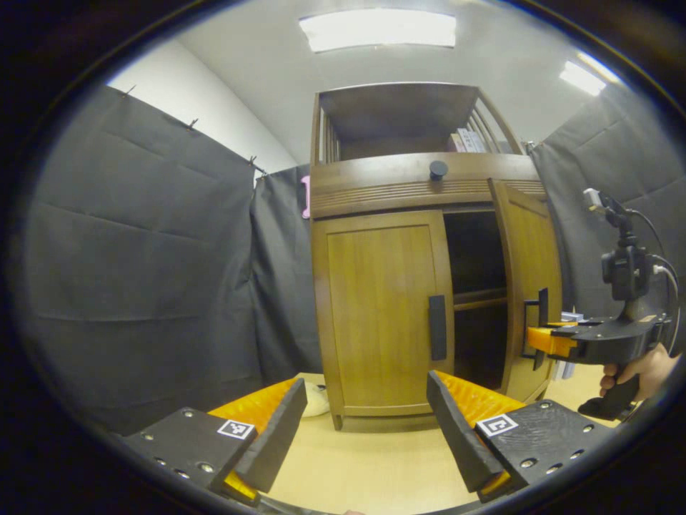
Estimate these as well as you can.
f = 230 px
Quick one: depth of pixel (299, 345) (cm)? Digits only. 94.4
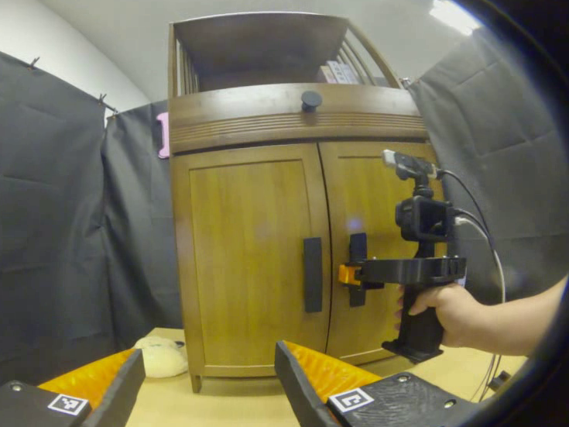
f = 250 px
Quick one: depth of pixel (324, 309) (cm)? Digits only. 39.6
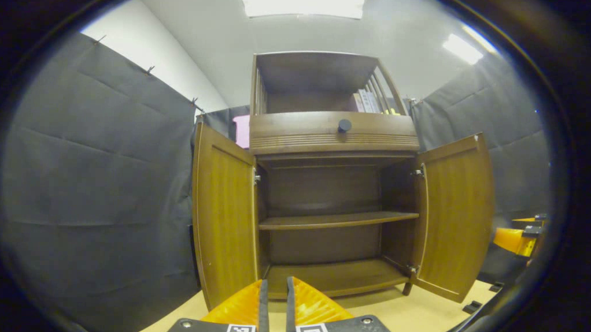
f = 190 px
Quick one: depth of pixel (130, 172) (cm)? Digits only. 76.9
